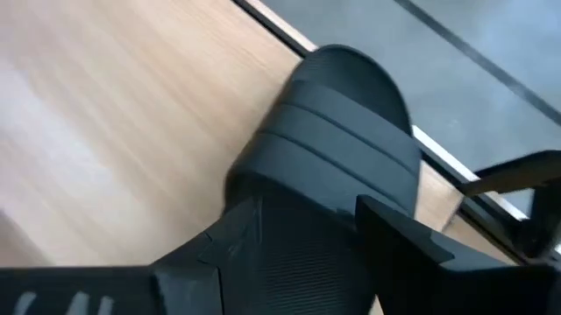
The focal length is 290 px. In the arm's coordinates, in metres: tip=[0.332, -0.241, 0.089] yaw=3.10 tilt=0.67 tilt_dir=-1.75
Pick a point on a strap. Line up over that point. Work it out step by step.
Strap: at (326, 162)
Going straight down, the gripper lands at: (302, 214)
Error right in the image ≈ 0.013 m
Error up in the image ≈ 0.026 m
Image right, in the arm's axes = (cos(yaw), sin(yaw)) = (cos(3.10), sin(3.10)) = (-0.999, 0.042)
Image up, in the arm's axes = (-sin(yaw), cos(yaw)) = (-0.042, -0.999)
Move = error right · image right + error up · image up = 0.013 · (-0.999, 0.042) + 0.026 · (-0.042, -0.999) = (-0.014, -0.025) m
Target = tip + move = (0.332, -0.241) + (-0.014, -0.025) = (0.318, -0.266) m
Distance to move = √((-0.014)² + (-0.025)²) = 0.029 m
Lined up to begin with (within 0.02 m)? 0.029 ≥ 0.02, so no
